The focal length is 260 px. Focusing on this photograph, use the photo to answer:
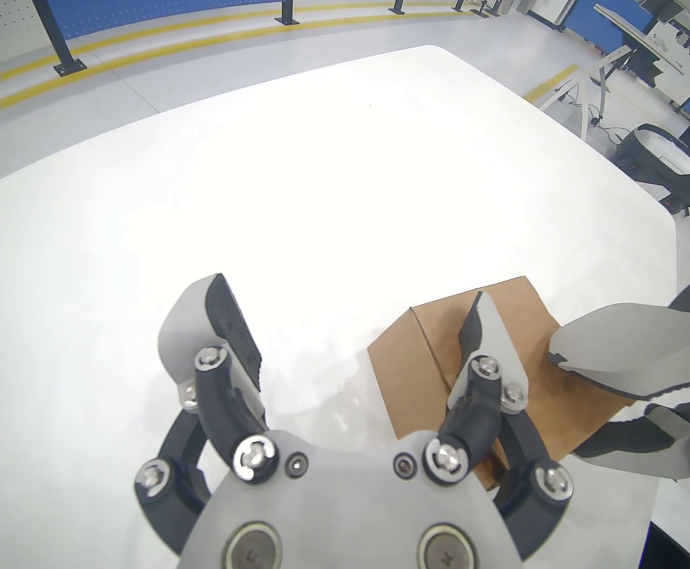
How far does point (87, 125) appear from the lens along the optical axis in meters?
1.012

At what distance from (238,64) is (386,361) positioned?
1.926 m

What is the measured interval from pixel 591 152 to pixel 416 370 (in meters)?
0.590

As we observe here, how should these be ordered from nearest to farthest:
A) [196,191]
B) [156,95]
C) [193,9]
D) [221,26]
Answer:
[196,191] → [156,95] → [193,9] → [221,26]

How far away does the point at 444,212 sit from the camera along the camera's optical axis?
0.909ft

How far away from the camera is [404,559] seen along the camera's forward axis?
0.140 ft

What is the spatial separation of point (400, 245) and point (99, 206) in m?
0.254

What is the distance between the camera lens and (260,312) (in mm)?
185

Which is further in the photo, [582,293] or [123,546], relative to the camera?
[582,293]

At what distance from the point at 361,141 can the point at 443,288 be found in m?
0.200

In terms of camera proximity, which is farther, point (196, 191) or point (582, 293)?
point (582, 293)

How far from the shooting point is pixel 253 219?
8.67 inches

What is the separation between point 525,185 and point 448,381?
341 millimetres

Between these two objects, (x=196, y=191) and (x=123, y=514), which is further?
(x=196, y=191)

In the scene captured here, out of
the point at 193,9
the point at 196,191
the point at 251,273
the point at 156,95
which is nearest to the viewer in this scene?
the point at 251,273

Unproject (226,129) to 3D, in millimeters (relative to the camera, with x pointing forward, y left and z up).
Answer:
(265, 132, 165)

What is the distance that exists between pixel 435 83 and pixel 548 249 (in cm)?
34.2

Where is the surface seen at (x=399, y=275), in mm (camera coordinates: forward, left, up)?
(227, -43, 9)

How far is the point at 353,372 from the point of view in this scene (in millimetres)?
180

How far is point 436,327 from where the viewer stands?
0.128 m

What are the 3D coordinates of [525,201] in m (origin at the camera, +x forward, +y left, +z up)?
(0.321, -0.223, 0.107)

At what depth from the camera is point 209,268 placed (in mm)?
192

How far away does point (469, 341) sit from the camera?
10.5cm
